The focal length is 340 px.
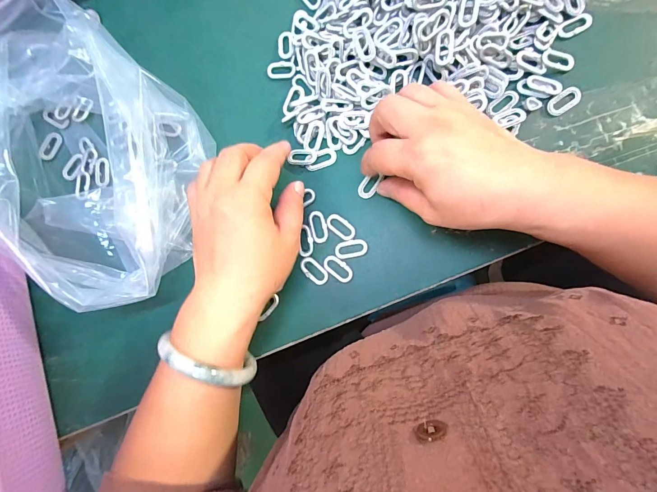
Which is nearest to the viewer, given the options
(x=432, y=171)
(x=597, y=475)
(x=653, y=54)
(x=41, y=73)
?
(x=597, y=475)

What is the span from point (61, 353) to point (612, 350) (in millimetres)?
398

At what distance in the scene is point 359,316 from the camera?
0.912 ft

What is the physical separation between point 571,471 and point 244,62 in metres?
0.35

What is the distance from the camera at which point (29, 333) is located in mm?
299

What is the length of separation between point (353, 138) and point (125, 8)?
0.27 metres

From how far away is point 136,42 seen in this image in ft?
1.06

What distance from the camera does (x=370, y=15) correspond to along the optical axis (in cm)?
27.7

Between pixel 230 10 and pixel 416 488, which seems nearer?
pixel 416 488

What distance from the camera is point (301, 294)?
0.28m

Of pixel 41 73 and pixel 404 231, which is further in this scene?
pixel 41 73

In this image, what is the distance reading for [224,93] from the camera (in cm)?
31.4

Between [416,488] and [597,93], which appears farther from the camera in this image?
[597,93]

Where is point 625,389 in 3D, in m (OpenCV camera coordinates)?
(0.107, 0.051, 0.124)

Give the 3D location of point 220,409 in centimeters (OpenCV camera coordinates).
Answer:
(-7.3, 11.1, 23.3)

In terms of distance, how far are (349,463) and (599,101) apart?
1.026 ft

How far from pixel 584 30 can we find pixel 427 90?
0.514ft

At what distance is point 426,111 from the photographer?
0.711ft

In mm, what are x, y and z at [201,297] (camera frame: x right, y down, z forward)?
(-82, 34, 224)

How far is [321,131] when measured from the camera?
29.0 centimetres

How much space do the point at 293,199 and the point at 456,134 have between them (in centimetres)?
12.0

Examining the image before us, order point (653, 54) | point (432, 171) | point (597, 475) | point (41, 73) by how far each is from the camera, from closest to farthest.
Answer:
1. point (597, 475)
2. point (432, 171)
3. point (653, 54)
4. point (41, 73)

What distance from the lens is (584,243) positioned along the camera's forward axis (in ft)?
0.66
